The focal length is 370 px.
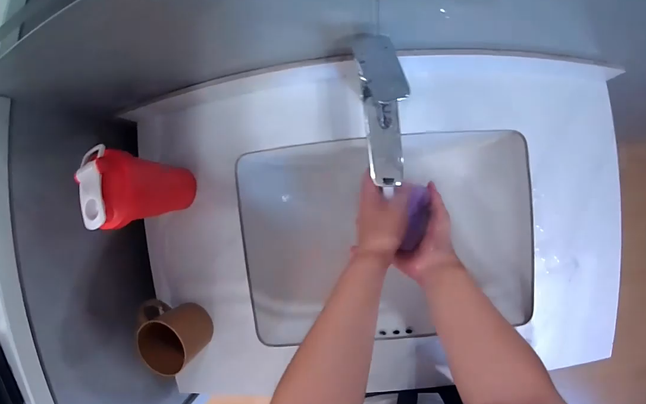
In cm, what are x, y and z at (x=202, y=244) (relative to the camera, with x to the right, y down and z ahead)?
(-19.0, 6.2, 55.4)

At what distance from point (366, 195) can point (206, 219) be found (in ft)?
0.831

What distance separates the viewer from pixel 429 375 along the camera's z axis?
1.620 feet

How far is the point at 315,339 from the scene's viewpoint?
1.301 feet

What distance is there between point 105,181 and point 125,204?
0.133ft

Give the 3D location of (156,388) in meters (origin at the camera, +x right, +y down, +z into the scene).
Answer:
(-0.332, 0.347, 0.594)

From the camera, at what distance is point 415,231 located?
0.494m

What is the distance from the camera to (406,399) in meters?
0.480

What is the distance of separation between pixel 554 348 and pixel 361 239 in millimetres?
372

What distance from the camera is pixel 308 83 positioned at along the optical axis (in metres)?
0.530

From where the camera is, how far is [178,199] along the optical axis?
1.699ft

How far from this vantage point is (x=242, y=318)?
560mm

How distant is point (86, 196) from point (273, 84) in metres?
0.309

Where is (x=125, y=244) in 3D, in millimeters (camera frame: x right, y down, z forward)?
(-333, 59, 550)

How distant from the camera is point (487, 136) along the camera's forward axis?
522 mm

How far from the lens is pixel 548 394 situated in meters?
0.305

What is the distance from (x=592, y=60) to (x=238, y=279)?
2.136 feet

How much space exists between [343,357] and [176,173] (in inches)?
13.31
